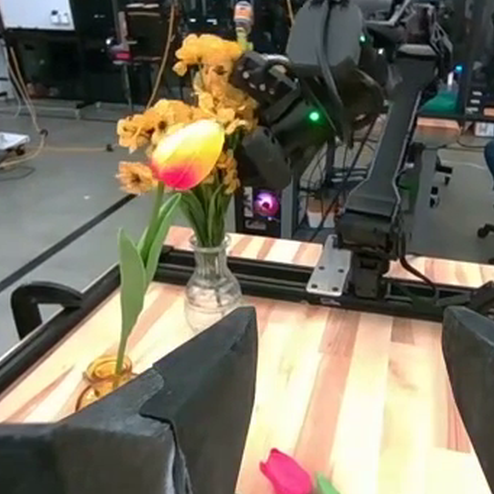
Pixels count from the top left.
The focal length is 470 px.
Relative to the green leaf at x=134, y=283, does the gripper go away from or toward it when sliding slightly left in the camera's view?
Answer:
Toward
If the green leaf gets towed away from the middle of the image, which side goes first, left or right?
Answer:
Left
